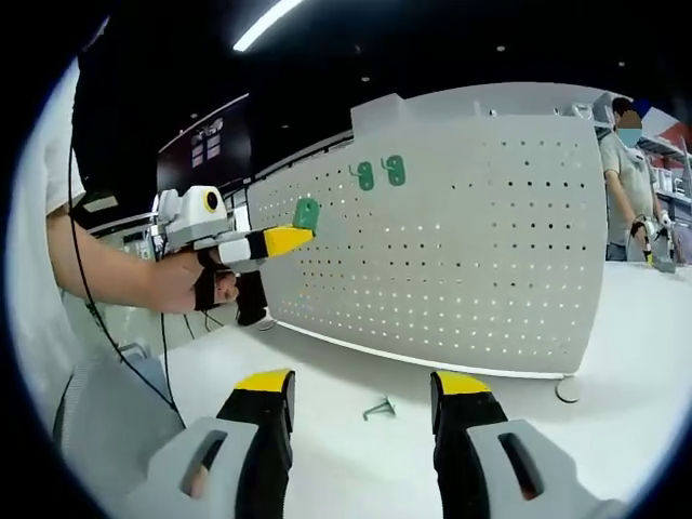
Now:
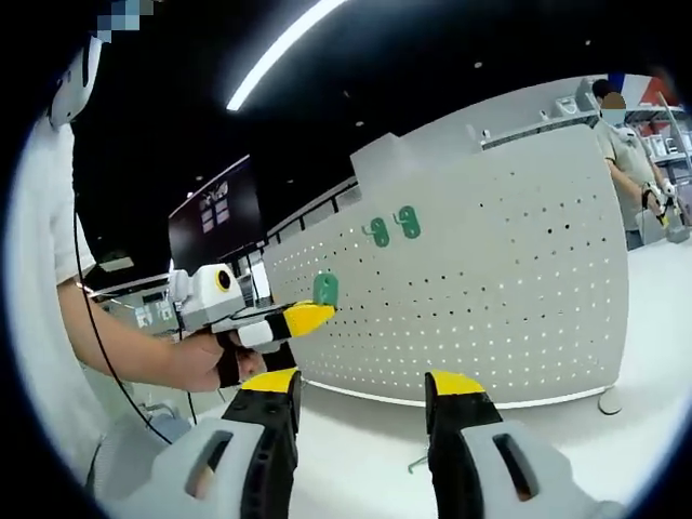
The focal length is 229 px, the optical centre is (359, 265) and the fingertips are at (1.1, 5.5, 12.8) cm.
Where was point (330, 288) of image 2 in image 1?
[311, 212]
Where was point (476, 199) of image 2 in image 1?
[464, 160]
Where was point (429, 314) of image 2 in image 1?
[402, 262]
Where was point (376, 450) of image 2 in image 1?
[333, 393]
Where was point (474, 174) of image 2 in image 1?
[466, 136]
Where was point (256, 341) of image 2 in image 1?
[235, 258]
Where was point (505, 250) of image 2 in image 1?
[485, 213]
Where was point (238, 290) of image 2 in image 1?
[223, 212]
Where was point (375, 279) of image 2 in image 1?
[355, 221]
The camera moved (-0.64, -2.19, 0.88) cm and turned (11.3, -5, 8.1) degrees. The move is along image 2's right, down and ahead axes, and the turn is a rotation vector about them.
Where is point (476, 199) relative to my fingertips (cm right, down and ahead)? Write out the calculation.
In image 1: (464, 160)
Lens distortion: too large to triangulate
Estimated depth ≈ 24.8 cm
Right of the camera ≈ 14.4 cm
Down from the camera ≈ -8.2 cm
From the fingertips = (right, down, depth) − fingertips = (14.4, -8.2, 24.8) − (1.1, 5.5, 12.8) = (13.3, -13.7, 12.0) cm
If I closed now, would that point be between the fingertips? no
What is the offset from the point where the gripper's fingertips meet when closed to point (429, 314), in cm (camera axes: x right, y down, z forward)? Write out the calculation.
In image 1: (402, 262)
Lens distortion: too large to triangulate
Estimated depth ≈ 31.6 cm
Right of the camera ≈ 10.2 cm
Down from the camera ≈ 7.0 cm
From the fingertips = (right, down, depth) − fingertips = (10.2, 7.0, 31.6) − (1.1, 5.5, 12.8) = (9.1, 1.5, 18.8) cm
If I closed now, would that point be between the fingertips? no
